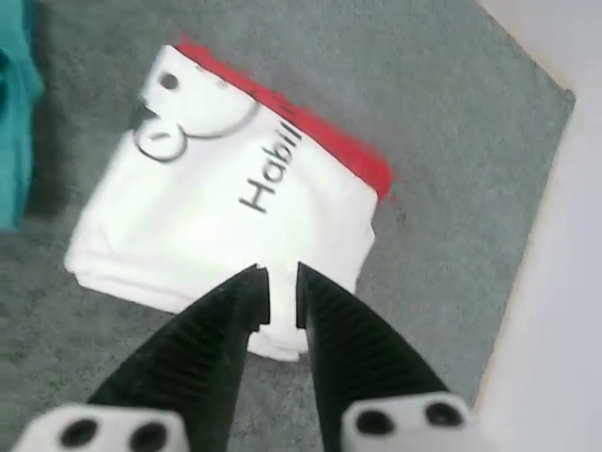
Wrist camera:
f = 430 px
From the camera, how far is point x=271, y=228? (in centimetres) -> roughly 27 centimetres
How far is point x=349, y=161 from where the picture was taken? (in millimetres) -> roughly 300 millimetres
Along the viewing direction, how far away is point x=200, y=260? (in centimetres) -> roughly 25 centimetres
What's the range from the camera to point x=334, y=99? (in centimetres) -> roughly 33 centimetres
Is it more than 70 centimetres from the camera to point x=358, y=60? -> no
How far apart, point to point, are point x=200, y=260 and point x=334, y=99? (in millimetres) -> roughly 166 millimetres
